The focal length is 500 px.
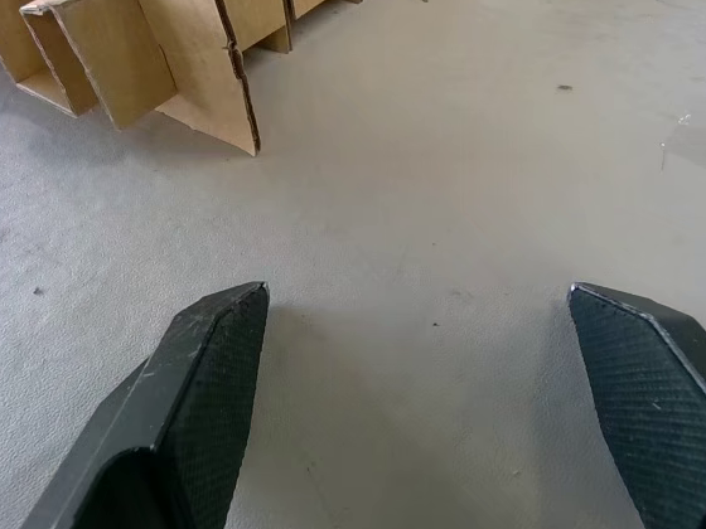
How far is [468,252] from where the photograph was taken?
115mm

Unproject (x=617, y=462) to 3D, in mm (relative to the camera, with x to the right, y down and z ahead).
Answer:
(44, 33, 81)

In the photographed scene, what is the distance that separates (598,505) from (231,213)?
0.324 ft

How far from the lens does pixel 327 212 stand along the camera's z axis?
12.4cm

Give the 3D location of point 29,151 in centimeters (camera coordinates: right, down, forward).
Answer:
(-9.0, -3.1, 14.0)

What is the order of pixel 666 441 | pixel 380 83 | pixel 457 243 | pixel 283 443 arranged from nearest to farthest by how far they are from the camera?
pixel 666 441 < pixel 283 443 < pixel 457 243 < pixel 380 83

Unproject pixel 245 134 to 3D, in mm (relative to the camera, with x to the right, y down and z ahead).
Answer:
(-28, -35, 133)

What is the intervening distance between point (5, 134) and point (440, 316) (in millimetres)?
134

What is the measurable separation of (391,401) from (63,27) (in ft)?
0.35

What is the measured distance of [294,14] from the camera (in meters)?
0.16

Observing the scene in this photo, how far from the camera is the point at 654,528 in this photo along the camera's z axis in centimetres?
6.9

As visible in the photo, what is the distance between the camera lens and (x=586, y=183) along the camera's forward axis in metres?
0.13

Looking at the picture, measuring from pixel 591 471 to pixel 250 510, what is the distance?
59 millimetres

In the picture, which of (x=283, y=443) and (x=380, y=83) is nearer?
(x=283, y=443)

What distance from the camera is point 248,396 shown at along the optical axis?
3.56 inches

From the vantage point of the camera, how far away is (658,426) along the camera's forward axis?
0.07m

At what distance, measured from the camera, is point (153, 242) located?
118 mm

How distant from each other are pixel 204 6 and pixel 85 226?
0.192 ft

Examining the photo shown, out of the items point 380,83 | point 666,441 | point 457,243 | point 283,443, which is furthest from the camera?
point 380,83

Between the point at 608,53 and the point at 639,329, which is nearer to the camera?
the point at 639,329

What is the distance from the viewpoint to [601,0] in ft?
0.65

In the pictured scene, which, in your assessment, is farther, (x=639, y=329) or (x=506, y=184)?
(x=506, y=184)

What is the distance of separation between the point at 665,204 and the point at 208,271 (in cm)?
11.4
